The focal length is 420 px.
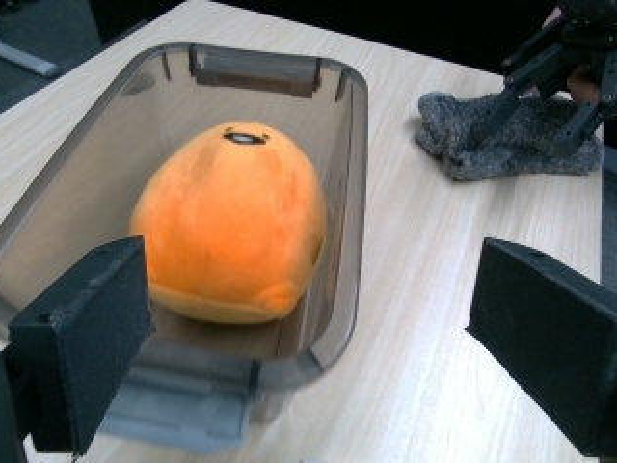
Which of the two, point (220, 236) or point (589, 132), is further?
point (589, 132)

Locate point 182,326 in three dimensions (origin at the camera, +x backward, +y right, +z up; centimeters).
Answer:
(-29.5, -9.1, -6.9)

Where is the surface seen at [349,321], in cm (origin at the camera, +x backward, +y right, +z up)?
(-16.8, 1.6, -3.5)

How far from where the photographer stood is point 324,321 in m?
0.173

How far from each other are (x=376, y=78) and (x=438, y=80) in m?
0.078

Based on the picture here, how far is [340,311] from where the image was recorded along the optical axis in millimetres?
170

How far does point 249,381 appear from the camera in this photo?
0.486 feet

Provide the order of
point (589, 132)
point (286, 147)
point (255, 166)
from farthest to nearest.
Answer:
point (589, 132)
point (286, 147)
point (255, 166)

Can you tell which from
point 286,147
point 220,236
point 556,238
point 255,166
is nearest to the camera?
point 220,236

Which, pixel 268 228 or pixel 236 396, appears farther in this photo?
pixel 268 228

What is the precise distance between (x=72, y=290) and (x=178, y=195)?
0.180 m

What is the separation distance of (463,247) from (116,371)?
13.25 inches

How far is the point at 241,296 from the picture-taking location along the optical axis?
0.232 meters

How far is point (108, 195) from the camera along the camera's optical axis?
26.4cm

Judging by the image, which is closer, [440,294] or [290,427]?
[290,427]

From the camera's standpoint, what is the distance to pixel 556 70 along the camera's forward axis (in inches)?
14.92

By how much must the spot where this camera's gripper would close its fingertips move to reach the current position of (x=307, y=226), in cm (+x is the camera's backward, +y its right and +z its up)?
(-14.5, -0.1, 1.1)

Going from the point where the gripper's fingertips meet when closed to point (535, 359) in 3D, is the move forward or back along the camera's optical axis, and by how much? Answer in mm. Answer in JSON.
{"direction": "back", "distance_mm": 31}

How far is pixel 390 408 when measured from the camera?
275 mm

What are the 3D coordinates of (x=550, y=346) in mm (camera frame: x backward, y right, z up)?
(-79, 44, -21)

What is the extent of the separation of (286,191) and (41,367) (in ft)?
0.667

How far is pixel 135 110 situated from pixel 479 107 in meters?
0.355

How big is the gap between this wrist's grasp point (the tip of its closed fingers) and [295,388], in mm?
59

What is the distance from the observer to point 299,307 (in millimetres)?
314

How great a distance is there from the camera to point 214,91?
0.321 meters

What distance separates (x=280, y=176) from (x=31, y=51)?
82.62 inches

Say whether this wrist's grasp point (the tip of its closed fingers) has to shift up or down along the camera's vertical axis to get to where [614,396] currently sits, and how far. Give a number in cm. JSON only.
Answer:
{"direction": "down", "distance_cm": 1.8}
